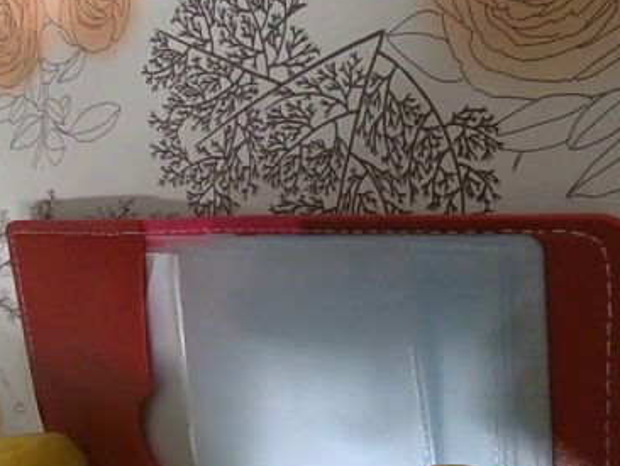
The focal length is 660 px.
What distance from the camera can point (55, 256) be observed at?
17.0cm

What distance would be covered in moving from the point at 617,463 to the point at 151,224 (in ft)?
0.336

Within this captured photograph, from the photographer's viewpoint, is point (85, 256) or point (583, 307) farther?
point (85, 256)

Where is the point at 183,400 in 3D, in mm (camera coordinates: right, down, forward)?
(-27, 36, 141)

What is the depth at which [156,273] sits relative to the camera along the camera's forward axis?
0.148 m

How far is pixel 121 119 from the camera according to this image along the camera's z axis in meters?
0.160

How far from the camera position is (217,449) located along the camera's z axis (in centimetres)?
13.4

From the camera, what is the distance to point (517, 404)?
0.106 meters

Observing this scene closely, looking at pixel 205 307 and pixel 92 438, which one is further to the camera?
pixel 92 438

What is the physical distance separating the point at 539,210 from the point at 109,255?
98 mm

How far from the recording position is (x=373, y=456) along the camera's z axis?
0.115 m

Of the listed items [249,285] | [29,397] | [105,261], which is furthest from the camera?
[29,397]

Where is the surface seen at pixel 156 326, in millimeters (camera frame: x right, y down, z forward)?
(-35, 21, 149)

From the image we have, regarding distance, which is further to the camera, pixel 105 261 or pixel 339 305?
pixel 105 261

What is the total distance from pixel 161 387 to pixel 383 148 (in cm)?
7.5

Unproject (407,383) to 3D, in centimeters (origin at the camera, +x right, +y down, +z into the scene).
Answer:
(1.6, 2.5, 11.1)

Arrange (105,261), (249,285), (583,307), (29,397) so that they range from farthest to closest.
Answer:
(29,397) > (105,261) > (249,285) > (583,307)

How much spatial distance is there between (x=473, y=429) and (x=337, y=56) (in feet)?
0.229

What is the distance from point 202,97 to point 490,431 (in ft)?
0.290

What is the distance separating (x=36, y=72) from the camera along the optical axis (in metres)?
0.176

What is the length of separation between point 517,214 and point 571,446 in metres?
0.036

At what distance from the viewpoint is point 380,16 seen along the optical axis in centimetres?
12.0

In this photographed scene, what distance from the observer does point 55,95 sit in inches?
6.80
